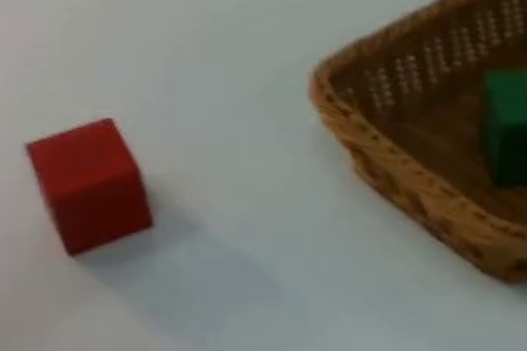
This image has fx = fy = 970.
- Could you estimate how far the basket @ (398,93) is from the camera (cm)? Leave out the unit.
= 61.4
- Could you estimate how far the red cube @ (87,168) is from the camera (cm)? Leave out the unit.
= 53.2
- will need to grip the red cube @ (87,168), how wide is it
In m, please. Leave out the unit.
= 0.050
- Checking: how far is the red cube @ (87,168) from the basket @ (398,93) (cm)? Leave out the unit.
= 19.4
